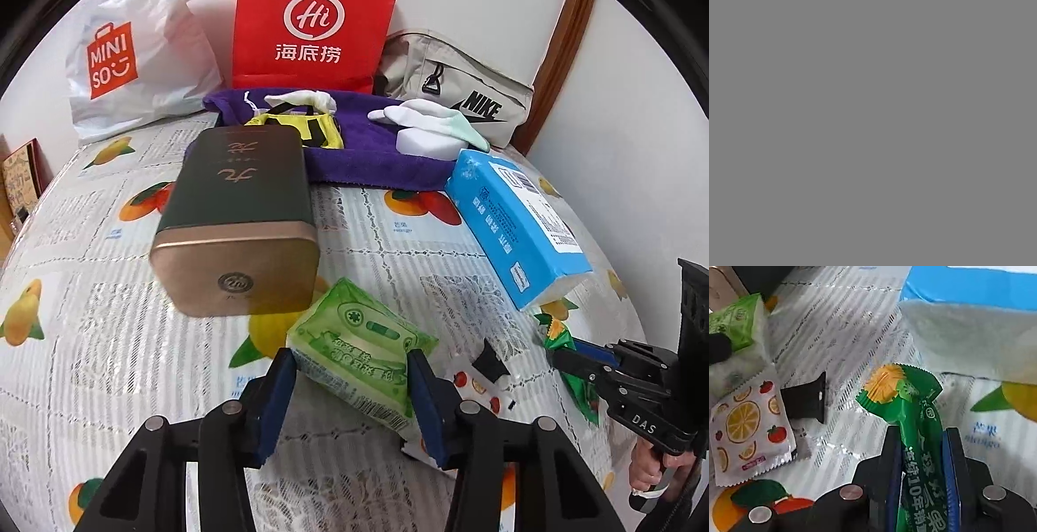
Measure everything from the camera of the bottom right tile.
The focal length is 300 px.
What's the camera depth reading for the spot at pixel (1030,513)? In cm, please. A rough figure will do.
7 centimetres.
Taking depth into account, what's the distance between the fruit-print sachet located at (748,432) and the long green snack packet located at (921,494)? In cm, please. A rough figure will do.
12 centimetres.
Of the fruit-print sachet located at (748,432) and the long green snack packet located at (921,494), which is a longer way from the camera?
The fruit-print sachet.
